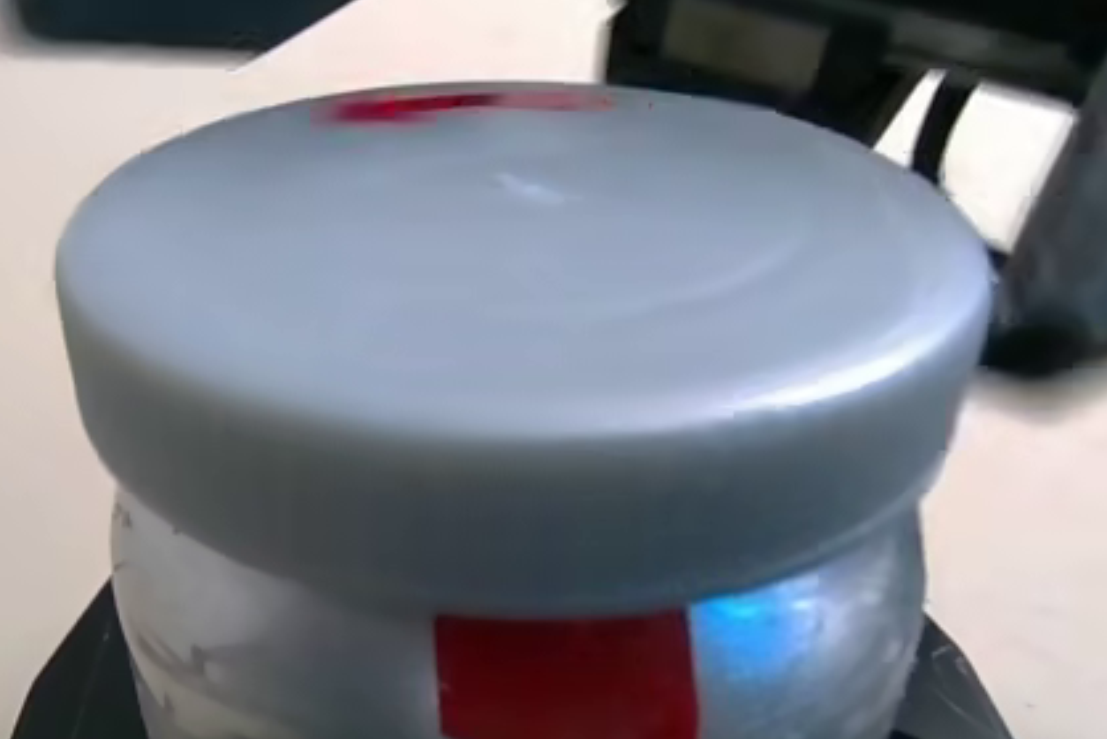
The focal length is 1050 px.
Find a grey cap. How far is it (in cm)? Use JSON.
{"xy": [544, 350], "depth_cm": 5.9}
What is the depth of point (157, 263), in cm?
6.8
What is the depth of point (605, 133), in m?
0.085
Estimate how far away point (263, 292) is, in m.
0.066
